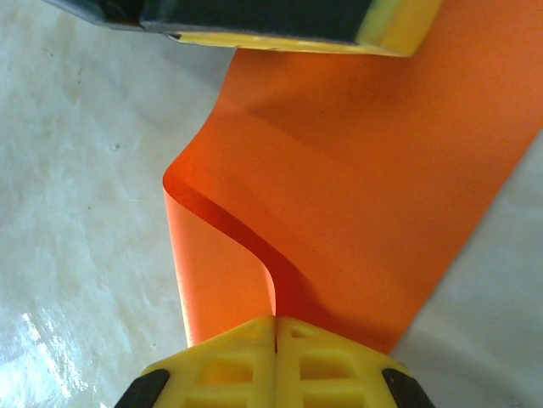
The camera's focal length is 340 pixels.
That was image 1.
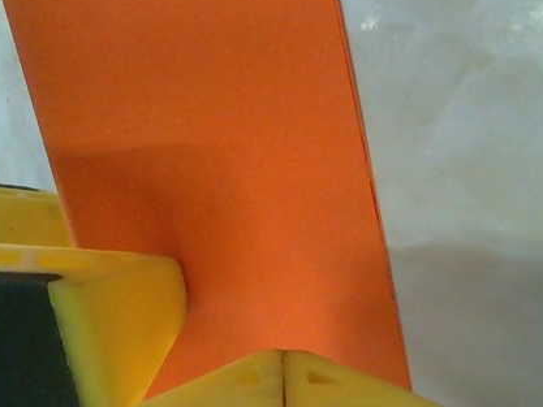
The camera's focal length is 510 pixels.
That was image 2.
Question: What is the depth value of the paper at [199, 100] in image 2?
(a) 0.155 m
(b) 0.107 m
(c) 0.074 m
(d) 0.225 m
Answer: b

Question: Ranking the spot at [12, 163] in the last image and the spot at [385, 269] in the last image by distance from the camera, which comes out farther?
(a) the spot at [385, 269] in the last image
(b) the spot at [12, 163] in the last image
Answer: b

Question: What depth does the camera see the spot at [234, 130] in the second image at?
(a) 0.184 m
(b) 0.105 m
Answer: b

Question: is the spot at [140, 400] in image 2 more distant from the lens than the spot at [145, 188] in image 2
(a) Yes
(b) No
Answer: b

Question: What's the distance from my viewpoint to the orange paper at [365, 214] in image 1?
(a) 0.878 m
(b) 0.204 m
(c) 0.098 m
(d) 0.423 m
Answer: c

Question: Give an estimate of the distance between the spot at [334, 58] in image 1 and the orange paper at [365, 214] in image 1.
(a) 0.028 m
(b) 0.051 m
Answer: b

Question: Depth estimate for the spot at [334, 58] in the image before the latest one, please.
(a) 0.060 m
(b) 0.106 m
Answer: b

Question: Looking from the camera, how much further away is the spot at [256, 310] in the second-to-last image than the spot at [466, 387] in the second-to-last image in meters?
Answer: 0.027 m

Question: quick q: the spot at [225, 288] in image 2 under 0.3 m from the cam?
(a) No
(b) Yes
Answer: b

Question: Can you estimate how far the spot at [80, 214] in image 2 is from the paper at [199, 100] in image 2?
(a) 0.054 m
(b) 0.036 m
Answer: a

